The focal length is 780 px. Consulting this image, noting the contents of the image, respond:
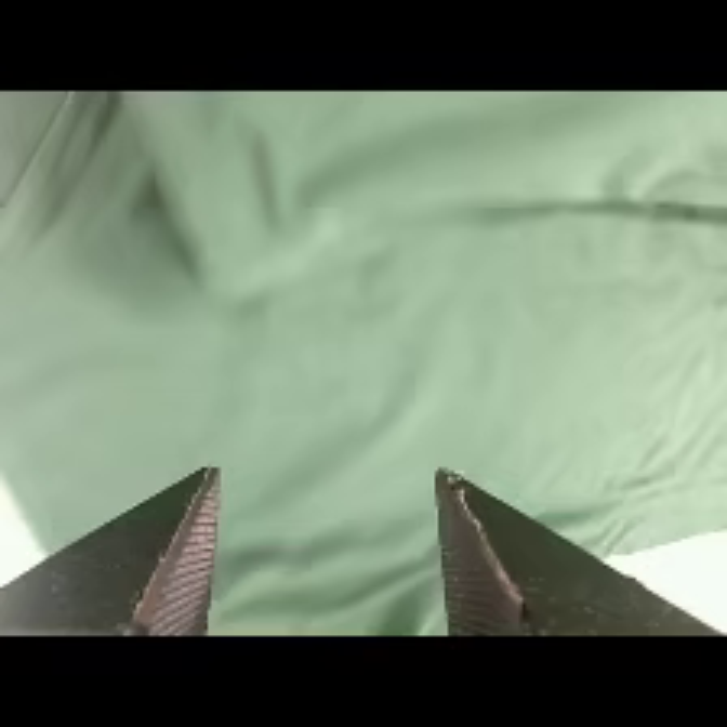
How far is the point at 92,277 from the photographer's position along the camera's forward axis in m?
0.224

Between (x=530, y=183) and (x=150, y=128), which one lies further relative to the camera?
(x=530, y=183)

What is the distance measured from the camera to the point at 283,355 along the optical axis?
0.273m

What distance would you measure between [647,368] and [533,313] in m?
0.100

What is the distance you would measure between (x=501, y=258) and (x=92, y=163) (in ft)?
0.519

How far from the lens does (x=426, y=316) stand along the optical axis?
0.297m

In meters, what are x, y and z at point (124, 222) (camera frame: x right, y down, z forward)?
(-0.061, -0.044, 0.221)

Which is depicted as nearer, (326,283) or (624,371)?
(326,283)

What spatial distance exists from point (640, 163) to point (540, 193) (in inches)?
1.98

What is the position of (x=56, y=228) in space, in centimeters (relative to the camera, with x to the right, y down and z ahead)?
(-7.7, -4.0, 21.2)

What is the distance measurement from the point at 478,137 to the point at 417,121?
0.027 m

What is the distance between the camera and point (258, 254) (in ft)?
0.810

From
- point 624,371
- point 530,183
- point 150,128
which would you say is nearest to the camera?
point 150,128

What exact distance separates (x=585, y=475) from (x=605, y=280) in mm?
122

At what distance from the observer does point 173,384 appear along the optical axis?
25.7 centimetres

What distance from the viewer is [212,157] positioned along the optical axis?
0.223 metres

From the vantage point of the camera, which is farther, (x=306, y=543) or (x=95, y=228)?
(x=306, y=543)

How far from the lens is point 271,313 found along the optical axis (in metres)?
0.261

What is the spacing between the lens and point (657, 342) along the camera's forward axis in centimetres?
38.3

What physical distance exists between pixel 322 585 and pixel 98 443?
0.462 ft

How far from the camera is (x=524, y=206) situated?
0.954 feet

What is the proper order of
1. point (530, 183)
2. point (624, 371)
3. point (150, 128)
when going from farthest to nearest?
1. point (624, 371)
2. point (530, 183)
3. point (150, 128)

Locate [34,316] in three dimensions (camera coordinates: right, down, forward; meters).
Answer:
(-0.087, -0.017, 0.222)
